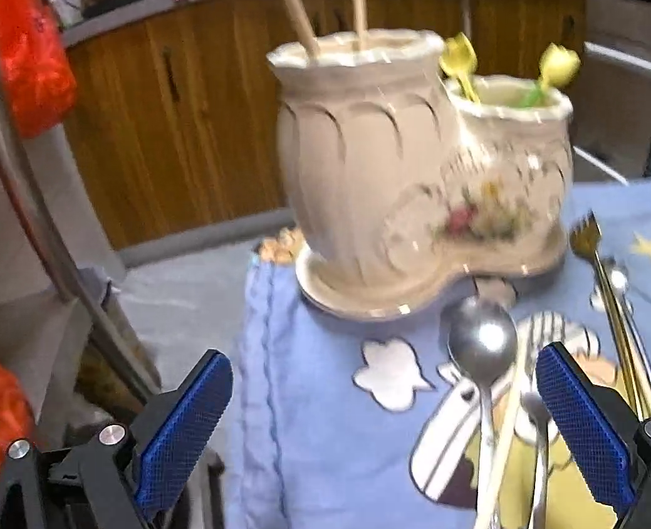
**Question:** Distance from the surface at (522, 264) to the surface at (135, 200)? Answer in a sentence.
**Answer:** The real-world distance between the surface at (135, 200) and the surface at (522, 264) is approximately 44.2 inches.

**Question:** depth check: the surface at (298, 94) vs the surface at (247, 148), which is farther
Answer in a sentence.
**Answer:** Given the surface at (298, 94) and the surface at (247, 148), the farther one from the lens is the surface at (247, 148).

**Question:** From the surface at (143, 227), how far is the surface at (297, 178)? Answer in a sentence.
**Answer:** A straight line from the surface at (143, 227) to the surface at (297, 178) would be 43.8 inches long.

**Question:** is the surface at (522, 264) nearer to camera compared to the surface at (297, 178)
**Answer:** no

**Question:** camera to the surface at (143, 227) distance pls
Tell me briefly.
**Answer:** The depth of the surface at (143, 227) is 44.5 inches.

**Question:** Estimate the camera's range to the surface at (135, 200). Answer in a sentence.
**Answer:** From the lens, the surface at (135, 200) is about 42.0 inches away.

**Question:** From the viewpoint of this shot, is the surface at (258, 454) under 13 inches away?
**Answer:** yes

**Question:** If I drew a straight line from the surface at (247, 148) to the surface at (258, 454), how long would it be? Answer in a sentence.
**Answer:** The surface at (258, 454) lies at a distance from the surface at (247, 148) of about 38.8 inches.

